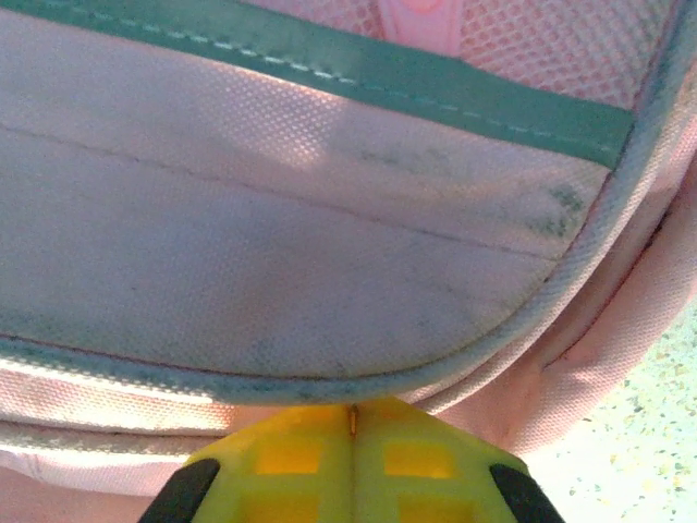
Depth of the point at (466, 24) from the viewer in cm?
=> 6.5 cm.
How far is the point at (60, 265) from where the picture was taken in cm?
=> 6.5 cm.
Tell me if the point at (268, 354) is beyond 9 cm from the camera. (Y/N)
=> N.
